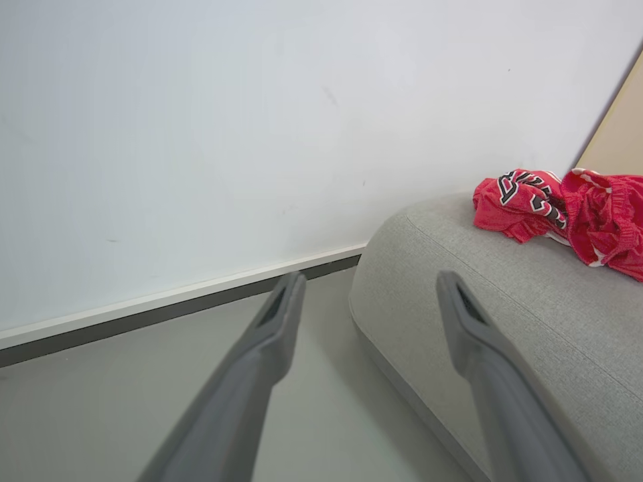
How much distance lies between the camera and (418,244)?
18.62 inches

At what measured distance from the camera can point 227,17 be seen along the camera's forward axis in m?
0.46

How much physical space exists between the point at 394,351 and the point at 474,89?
2.184 ft

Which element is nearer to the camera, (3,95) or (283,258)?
(3,95)

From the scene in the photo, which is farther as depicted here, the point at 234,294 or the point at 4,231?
the point at 234,294

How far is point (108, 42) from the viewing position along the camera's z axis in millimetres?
411

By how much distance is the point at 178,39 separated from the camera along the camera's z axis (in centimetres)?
44.4

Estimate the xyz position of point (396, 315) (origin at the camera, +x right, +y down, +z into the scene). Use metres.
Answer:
(0.119, 0.118, 0.501)

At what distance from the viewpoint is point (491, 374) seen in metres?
0.06

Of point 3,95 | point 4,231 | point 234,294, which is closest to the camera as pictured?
point 3,95

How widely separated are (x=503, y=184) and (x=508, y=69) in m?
0.58

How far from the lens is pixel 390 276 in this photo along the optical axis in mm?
506

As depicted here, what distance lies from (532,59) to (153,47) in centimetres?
89.8

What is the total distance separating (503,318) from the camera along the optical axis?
14.66 inches

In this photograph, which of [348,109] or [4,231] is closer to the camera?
[4,231]

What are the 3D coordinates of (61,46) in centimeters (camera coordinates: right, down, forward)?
(-28.8, -21.6, 39.2)

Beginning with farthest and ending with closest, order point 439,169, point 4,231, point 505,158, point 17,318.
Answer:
point 505,158
point 439,169
point 17,318
point 4,231

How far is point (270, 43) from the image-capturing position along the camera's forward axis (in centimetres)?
50.0

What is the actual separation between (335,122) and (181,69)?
27.2cm

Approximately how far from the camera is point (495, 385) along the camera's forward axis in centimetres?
6.2

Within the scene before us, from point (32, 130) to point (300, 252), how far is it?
1.606 feet

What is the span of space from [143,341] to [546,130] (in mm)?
1357

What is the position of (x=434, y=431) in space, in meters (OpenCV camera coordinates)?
(0.182, 0.310, 0.496)
